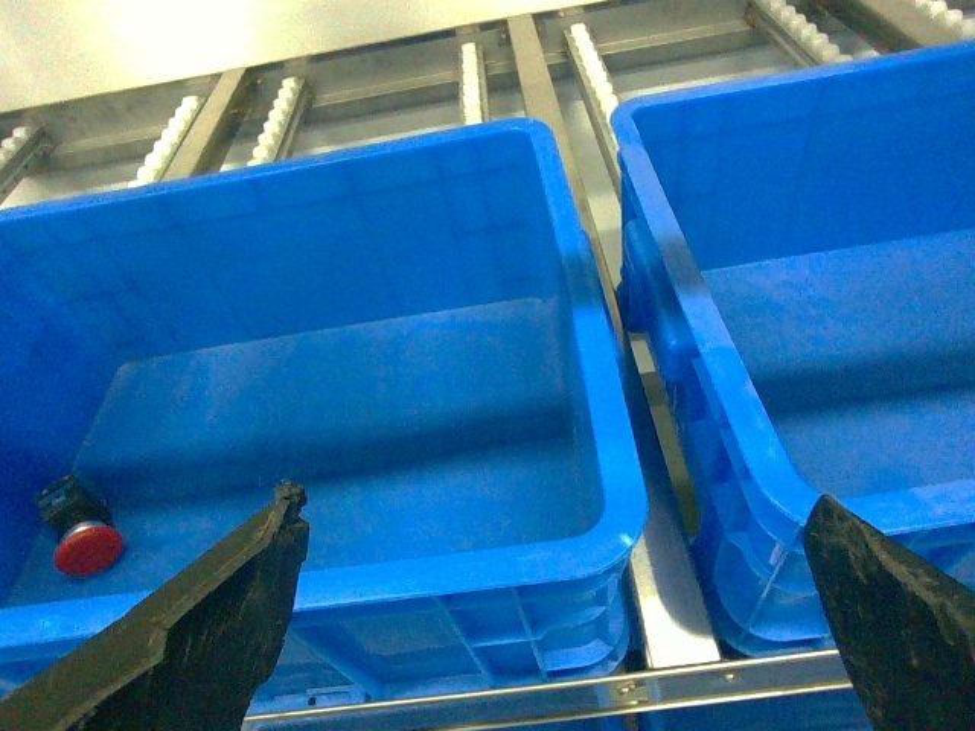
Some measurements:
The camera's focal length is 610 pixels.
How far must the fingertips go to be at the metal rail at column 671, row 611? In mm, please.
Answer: Approximately 278 millimeters
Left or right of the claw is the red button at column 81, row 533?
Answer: Left
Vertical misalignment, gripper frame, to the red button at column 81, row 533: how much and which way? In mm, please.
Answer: Down 229 millimeters
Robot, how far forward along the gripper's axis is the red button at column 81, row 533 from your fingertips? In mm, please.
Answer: Approximately 225 millimeters
